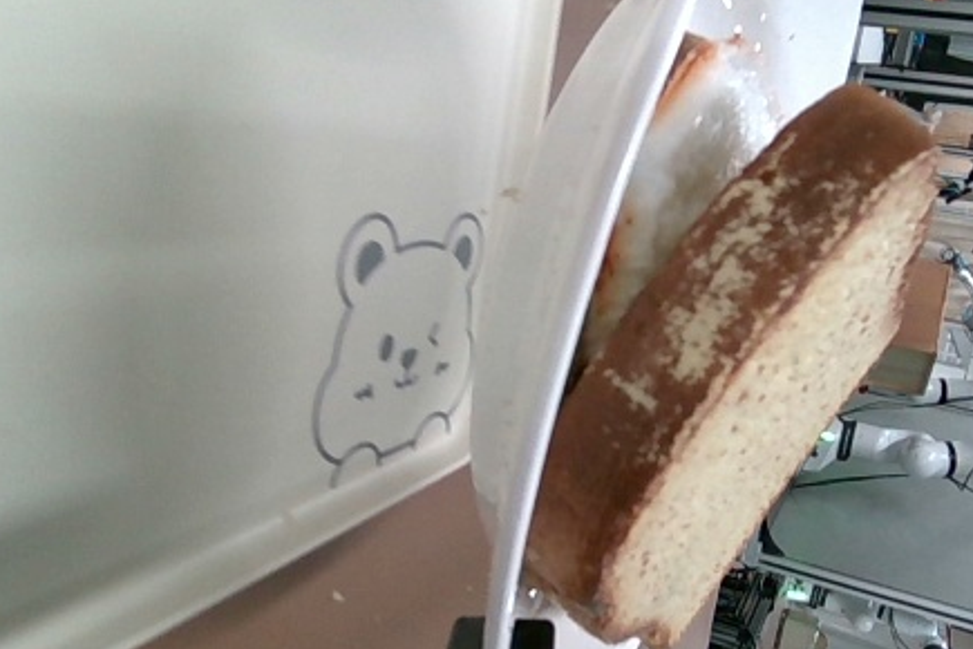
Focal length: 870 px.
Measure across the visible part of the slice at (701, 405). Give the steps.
True size ≈ 9.0 cm
Edges: (563, 602), (908, 112)
Size in pixels = √((908 − 563)² + (602 − 112)²) = 599 px
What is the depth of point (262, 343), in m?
0.266
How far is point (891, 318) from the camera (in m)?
0.170
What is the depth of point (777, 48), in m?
0.188
